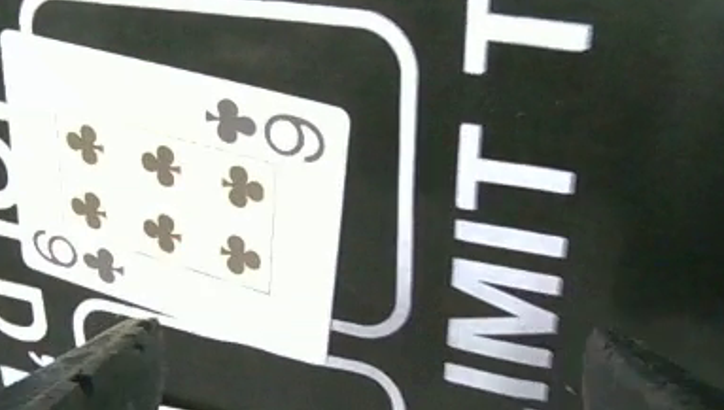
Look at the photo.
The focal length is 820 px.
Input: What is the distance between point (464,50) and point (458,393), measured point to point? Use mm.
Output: About 75 millimetres.
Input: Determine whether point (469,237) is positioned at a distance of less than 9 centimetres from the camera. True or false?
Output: False.
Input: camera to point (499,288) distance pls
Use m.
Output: About 0.164 metres.
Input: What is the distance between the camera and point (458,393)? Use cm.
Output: About 17.8 centimetres.
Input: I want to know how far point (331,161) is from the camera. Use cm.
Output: About 16.8 centimetres.
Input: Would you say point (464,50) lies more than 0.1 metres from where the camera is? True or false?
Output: True.
